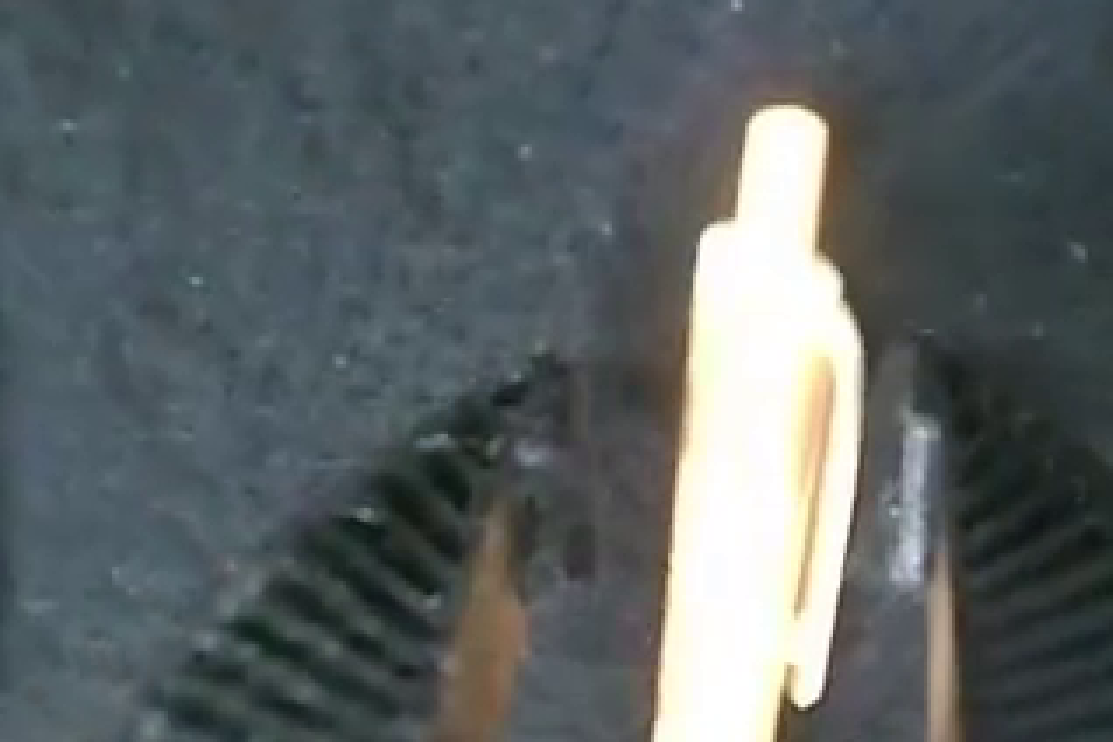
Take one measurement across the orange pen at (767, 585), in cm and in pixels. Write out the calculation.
Physical span ≈ 1.4 cm
Edges: (668, 576), (838, 593)
Apparent span = √((838 - 668)² + (593 - 576)²) = 171 px
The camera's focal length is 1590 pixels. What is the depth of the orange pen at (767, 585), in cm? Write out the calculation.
Distance from the camera = focal length × physical span / apparent span = 1590 × 1.4 / 171 = 13.0 cm
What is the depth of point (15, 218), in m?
0.124
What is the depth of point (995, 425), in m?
0.118
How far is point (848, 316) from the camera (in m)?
0.122
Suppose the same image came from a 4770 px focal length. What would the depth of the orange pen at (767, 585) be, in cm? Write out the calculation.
Distance from the camera = focal length × physical span / apparent span = 4770 × 1.4 / 171 = 39.1 cm
